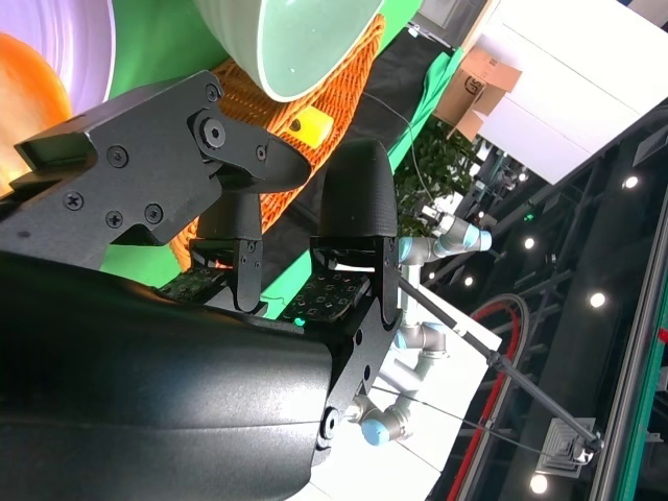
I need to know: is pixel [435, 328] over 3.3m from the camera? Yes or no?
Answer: no
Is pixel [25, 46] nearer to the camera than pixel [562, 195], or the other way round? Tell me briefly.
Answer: Weighing pixel [562, 195] against pixel [25, 46] for camera distance, the nearer is pixel [25, 46].
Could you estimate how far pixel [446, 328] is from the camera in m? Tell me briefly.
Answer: From where the picture was taken, pixel [446, 328] is about 1.84m away.
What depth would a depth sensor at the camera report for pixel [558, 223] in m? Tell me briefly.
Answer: The distance between the lens and pixel [558, 223] is 4.74m.
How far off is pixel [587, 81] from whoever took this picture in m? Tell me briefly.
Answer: The range from the camera to pixel [587, 81] is 2.21m.
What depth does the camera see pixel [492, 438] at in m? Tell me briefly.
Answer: Pixel [492, 438] has a depth from the camera of 3.53m.
